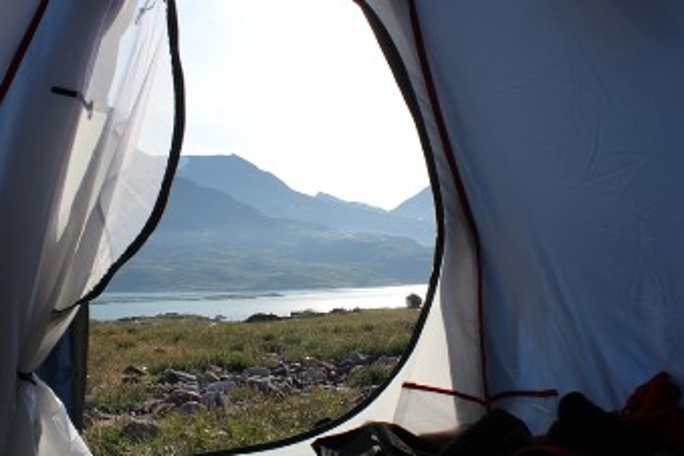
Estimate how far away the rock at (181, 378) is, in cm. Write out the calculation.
Edge pixels: (161, 375), (198, 380)
Real size ~ 35.0 cm
Size in the image = sqrt((198 - 161)**2 + (380 - 375)**2) = 37 px
Focal length ~ 740 px
Distance = focal length * real size / size in the image = 740 * 35.0 / 37 = 700.0 cm
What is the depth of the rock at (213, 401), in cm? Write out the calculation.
Edge pixels: (200, 401), (229, 400)
Real size ~ 22.3 cm
Size in the image = sqrt((229 - 200)**2 + (401 - 400)**2) = 29 px
Distance = focal length * real size / size in the image = 740 * 22.3 / 29 = 569.0 cm
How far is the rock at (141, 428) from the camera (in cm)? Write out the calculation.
Edge pixels: (122, 429), (159, 429)
Real size ~ 22.8 cm
Size in the image = 159 - 122 = 37 px
Distance = focal length * real size / size in the image = 740 * 22.8 / 37 = 456.0 cm
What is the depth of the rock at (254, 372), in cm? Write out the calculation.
Edge pixels: (243, 371), (270, 372)
Real size ~ 27.4 cm
Size in the image = sqrt((270 - 243)**2 + (372 - 371)**2) = 27 px
Distance = focal length * real size / size in the image = 740 * 27.4 / 27 = 751.0 cm
